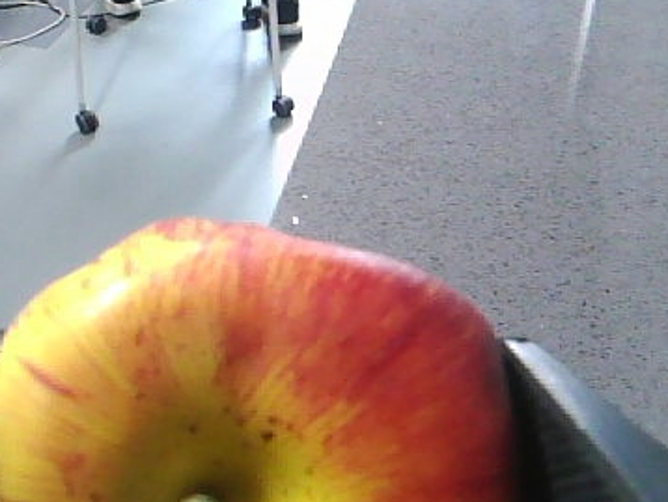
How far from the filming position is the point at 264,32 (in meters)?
2.740

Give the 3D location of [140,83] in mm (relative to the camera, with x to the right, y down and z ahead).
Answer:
(-538, -467, 2511)

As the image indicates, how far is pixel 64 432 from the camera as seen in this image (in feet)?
0.317

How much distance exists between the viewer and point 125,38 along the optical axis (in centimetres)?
269.2

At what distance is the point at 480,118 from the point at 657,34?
0.261m

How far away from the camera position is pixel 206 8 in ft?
9.330

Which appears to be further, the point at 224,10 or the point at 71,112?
the point at 224,10

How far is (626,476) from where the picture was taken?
0.090 m

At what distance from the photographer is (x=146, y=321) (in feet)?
0.324

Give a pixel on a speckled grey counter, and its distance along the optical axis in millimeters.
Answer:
[631, 88], 921 millimeters

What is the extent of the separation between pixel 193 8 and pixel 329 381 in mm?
2886

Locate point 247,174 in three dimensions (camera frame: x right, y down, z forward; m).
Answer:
(-0.210, -0.184, 2.214)

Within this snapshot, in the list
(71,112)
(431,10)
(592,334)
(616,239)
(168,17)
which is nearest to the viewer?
(592,334)

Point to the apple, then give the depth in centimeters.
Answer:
(249, 445), 10.0 centimeters

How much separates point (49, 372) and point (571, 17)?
1.011m

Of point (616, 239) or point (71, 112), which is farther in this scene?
point (71, 112)

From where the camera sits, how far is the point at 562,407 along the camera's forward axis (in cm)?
10.2

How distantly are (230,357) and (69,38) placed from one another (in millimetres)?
2774

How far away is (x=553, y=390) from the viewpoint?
10.6 centimetres
